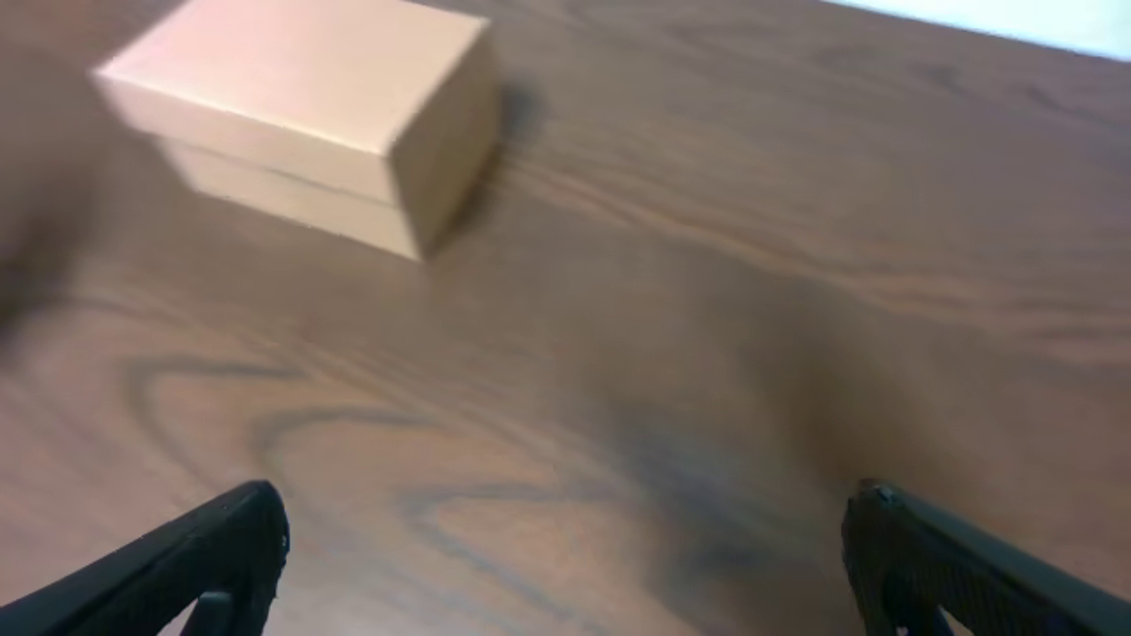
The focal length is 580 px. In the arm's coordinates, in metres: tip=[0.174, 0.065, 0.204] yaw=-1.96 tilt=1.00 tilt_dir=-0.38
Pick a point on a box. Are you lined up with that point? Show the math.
Box: pixel (311, 103)
Spot straight below the gripper: (564, 628)
Error right in the image ≈ -0.144 m
Error up in the image ≈ 0.251 m
Image right, in the arm's axes = (cos(yaw), sin(yaw)) = (cos(-1.96), sin(-1.96)) = (-0.379, -0.925)
Image up, in the arm's axes = (-sin(yaw), cos(yaw)) = (0.925, -0.379)
Move = error right × image right + error up × image up = -0.144 × (-0.379, -0.925) + 0.251 × (0.925, -0.379) = (0.287, 0.038) m
Target = tip + move = (0.174, 0.065) + (0.287, 0.038) = (0.461, 0.103) m
Length of the move = √(0.287² + 0.038²) = 0.290 m
Lined up (within 0.02 m)? 0.290 ≥ 0.02, so no
